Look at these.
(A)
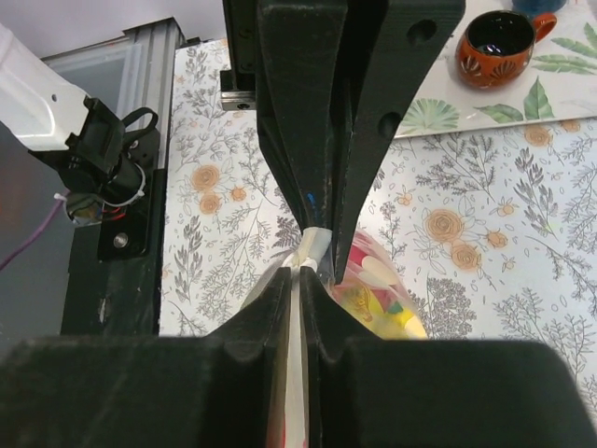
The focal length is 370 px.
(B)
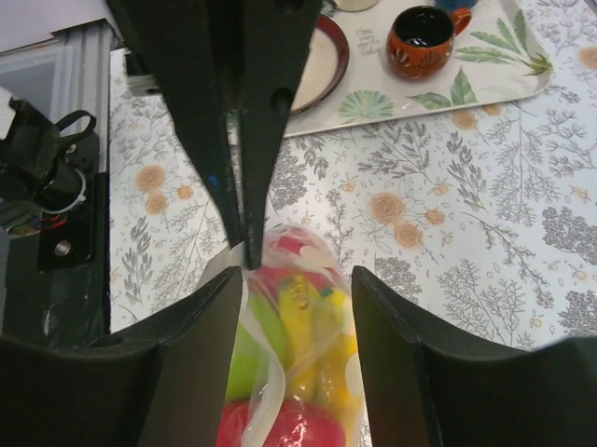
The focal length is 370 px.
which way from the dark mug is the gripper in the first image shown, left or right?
Left
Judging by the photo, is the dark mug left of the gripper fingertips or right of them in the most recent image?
Right
